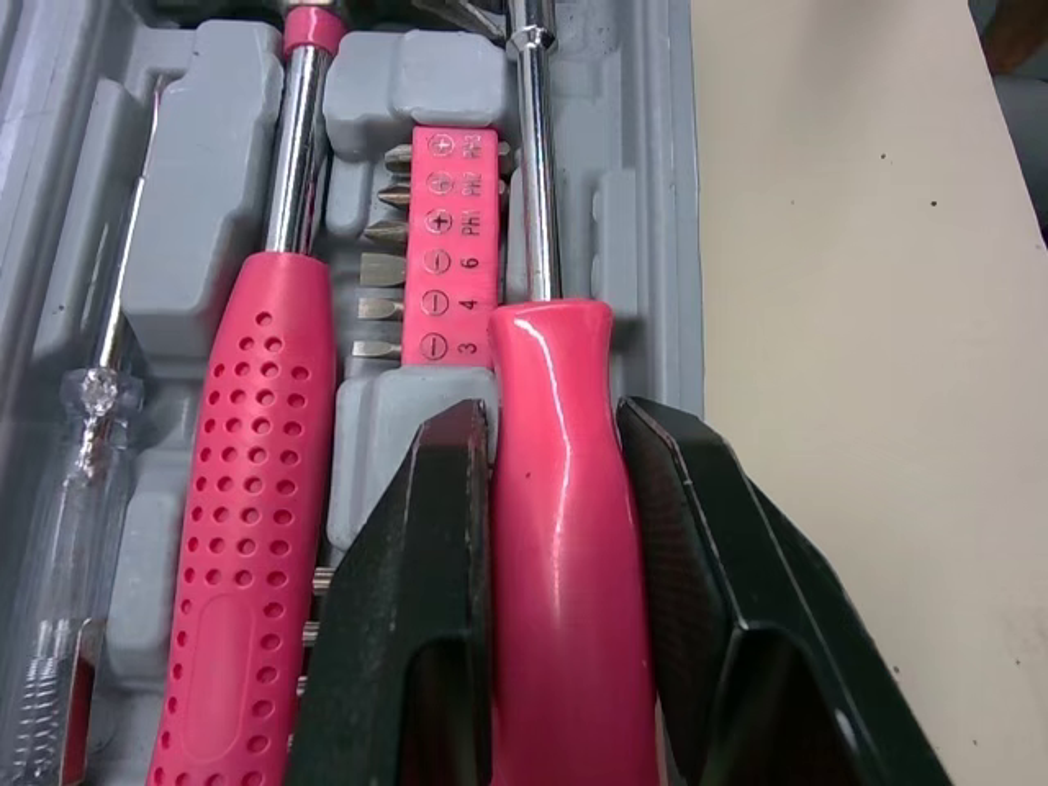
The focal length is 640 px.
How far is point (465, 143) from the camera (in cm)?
10.9
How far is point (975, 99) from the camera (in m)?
0.138
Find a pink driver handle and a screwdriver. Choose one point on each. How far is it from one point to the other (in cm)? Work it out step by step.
Pink driver handle: pixel (264, 429), depth ≈ 9.4 cm
Screwdriver: pixel (77, 524), depth ≈ 9.6 cm
Offset in the image plane ≈ 3.3 cm
Depth offset = 9.6 - 9.4 = 0.2 cm
Distance = √(offset in the image plane² + depth offset²) = √(3.3² + 0.2²) = 3.3 cm
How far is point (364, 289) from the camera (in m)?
0.112
